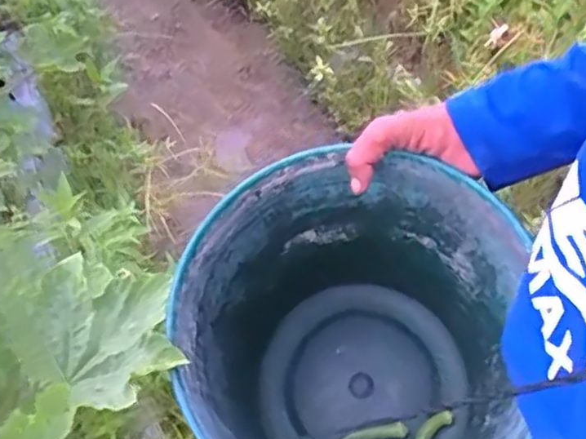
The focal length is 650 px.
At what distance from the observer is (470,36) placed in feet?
4.891

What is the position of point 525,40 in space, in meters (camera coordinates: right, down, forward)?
(0.465, -0.359, 1.298)

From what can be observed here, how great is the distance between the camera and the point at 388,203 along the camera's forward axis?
62.0 cm

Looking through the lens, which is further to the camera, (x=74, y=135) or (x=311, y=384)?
(x=74, y=135)

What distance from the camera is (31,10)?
5.410 feet

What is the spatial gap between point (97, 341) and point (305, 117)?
1.264 m

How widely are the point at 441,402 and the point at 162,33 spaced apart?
1468mm

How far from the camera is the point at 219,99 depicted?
80.55 inches

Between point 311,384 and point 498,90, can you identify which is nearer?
point 498,90

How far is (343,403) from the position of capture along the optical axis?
761 millimetres

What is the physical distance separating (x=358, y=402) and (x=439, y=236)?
244 millimetres

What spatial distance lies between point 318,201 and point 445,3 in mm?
940

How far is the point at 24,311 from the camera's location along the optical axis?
19.71 inches

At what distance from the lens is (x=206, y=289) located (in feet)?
1.891

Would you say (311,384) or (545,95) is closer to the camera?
(545,95)

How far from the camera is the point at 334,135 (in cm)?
164.5

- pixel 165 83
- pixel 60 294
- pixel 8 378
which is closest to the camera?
pixel 60 294

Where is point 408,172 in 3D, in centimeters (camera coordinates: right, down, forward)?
(10.0, -4.1, 56.4)

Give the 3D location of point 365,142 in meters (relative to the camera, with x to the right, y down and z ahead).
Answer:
(0.058, -0.063, 0.528)

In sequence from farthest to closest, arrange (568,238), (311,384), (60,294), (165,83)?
(165,83), (311,384), (60,294), (568,238)

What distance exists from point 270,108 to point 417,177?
132.3cm

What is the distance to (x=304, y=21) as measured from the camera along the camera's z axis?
5.381 feet

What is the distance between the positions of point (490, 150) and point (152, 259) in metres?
0.760
